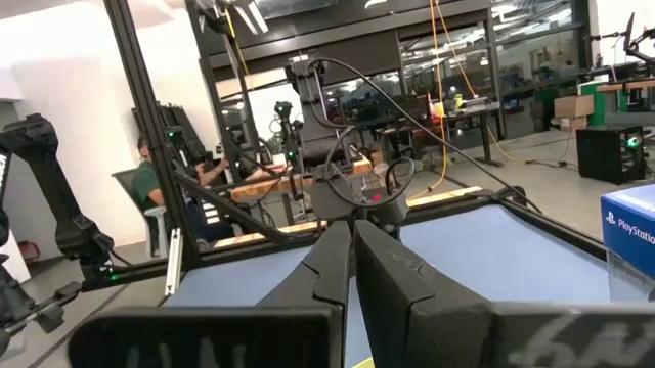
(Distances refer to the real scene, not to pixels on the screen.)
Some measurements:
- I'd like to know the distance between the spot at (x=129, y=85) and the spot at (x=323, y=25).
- about 4.43 meters
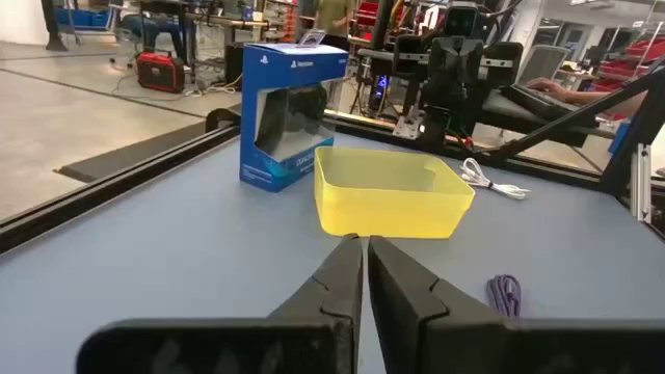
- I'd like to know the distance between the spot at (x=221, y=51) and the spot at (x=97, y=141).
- about 2.65 meters
